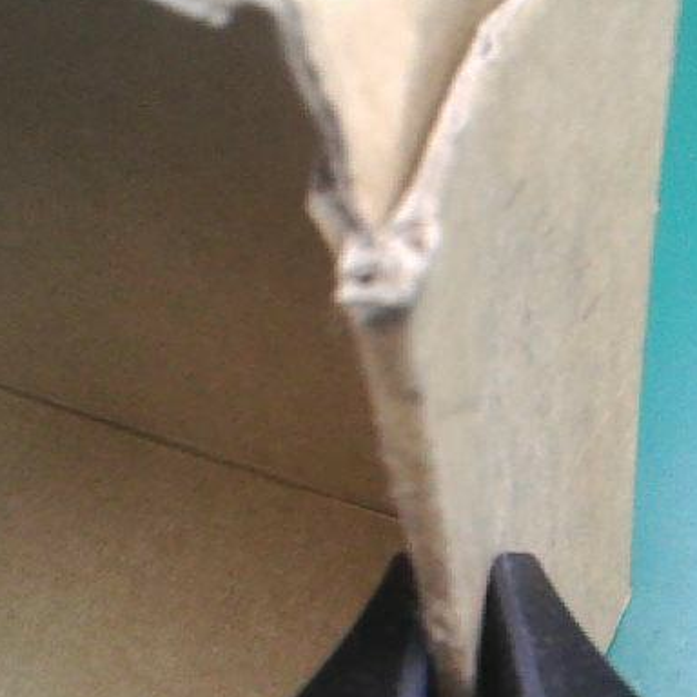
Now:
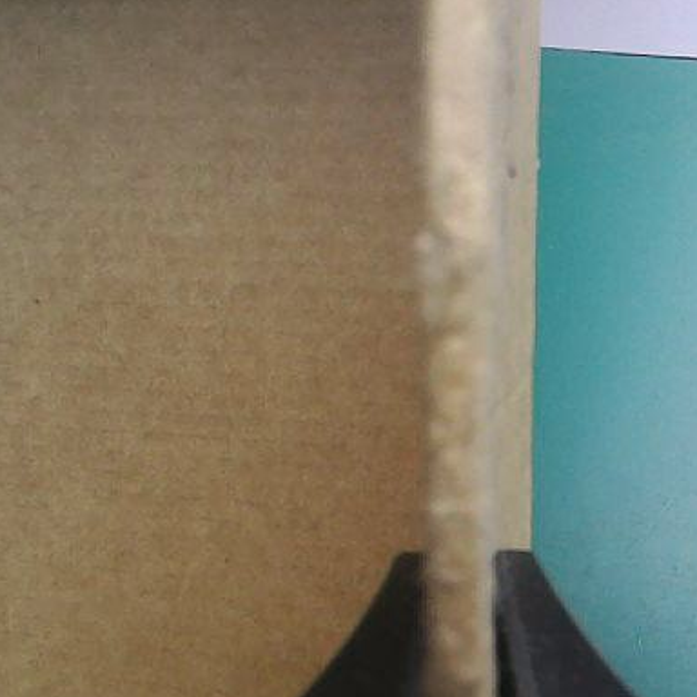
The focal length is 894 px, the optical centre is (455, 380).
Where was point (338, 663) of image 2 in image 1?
on the gripper
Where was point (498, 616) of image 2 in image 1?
on the gripper
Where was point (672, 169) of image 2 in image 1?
out of view
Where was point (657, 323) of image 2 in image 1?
out of view
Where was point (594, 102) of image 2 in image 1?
out of view
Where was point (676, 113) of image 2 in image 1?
out of view
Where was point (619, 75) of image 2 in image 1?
out of view
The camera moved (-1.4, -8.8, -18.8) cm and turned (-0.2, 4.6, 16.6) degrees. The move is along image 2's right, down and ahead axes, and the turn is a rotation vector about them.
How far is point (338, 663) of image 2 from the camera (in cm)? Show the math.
In image 1: it moves with the camera, so can't triangulate
Depth by eye ≈ 8.9 cm
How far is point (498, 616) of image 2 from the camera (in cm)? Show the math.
In image 1: it moves with the camera, so can't triangulate
Depth by eye ≈ 10.0 cm
